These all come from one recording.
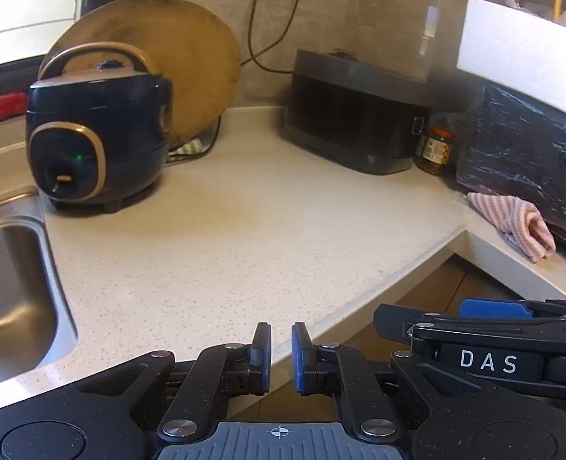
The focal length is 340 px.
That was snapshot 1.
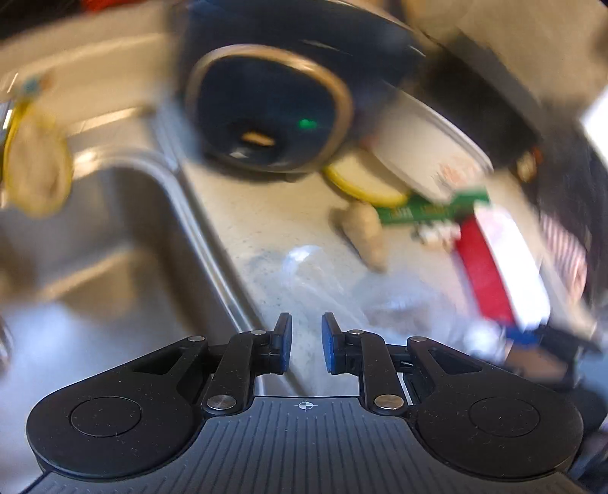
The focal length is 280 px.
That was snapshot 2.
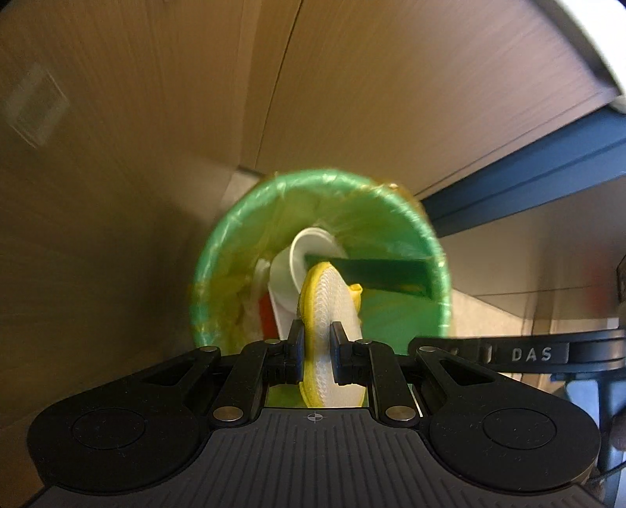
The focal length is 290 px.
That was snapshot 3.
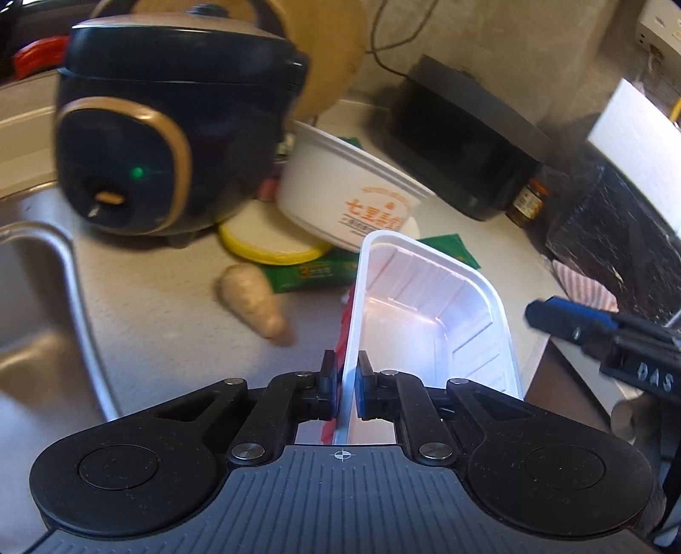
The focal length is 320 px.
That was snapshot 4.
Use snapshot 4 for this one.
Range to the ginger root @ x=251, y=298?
About 208 mm

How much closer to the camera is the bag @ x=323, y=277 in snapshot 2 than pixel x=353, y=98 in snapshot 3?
132 mm

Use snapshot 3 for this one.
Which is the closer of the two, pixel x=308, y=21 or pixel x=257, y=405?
Pixel x=257, y=405

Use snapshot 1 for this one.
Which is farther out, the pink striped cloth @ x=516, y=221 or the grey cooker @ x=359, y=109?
The grey cooker

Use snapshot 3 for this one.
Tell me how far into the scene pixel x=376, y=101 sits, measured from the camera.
About 383 mm

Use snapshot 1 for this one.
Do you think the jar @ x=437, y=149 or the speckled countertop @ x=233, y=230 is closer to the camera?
The speckled countertop

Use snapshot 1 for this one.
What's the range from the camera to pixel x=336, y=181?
About 639 mm

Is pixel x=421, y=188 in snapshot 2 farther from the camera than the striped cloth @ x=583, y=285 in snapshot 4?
No

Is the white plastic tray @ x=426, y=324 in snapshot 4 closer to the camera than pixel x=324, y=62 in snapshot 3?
Yes

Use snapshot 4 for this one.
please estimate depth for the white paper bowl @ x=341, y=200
About 234 mm

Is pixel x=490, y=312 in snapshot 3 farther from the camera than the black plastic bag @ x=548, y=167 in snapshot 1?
Yes

